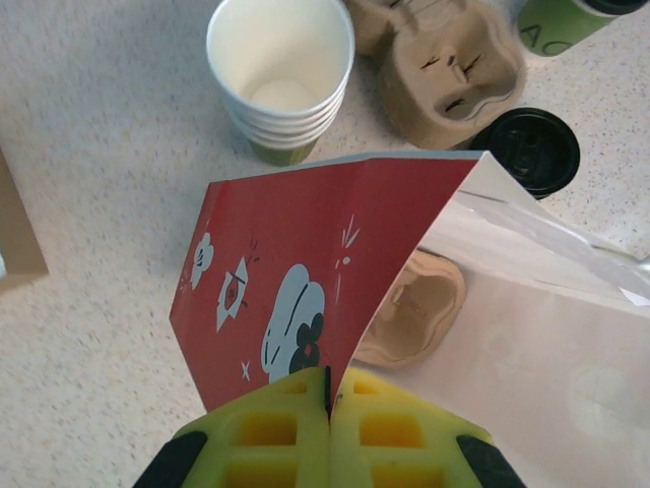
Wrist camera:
3D distance between the paper bag at x=295, y=276 and the spot at pixel x=18, y=336 (meters) = 0.381
the paper bag at x=295, y=276 vs the spot at pixel x=18, y=336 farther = spot at pixel x=18, y=336
the spot at pixel x=21, y=435 observed depth (meters) = 0.360
camera range to the spot at pixel x=89, y=468 (meters) = 0.364
range to the spot at pixel x=43, y=389 (meters) = 0.364
the spot at pixel x=401, y=65 camera distance (meters) = 0.320
